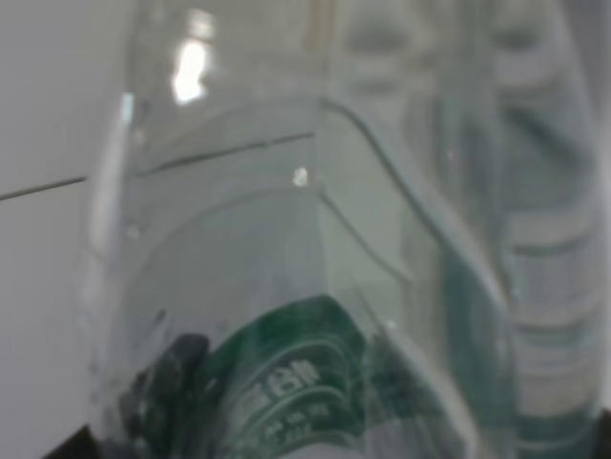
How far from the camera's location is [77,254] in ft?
1.183

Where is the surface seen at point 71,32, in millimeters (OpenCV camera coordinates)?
(-142, -117, 357)

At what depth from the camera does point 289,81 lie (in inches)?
13.85

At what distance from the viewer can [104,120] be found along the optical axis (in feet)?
1.198

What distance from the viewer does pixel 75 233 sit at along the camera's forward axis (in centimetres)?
36.2

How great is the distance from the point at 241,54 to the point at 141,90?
6.3 cm

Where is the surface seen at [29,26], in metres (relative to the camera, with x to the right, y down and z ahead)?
(-0.164, -0.119, 0.350)

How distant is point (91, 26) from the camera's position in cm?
36.0

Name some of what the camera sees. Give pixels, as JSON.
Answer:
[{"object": "bottle", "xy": [315, 287]}]

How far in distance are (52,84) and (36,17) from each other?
0.039 meters

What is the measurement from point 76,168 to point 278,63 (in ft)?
0.463

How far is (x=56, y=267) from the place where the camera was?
358mm

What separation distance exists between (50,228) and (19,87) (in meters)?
0.086

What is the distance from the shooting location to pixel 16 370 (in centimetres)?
34.4

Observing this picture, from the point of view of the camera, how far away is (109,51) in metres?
0.365
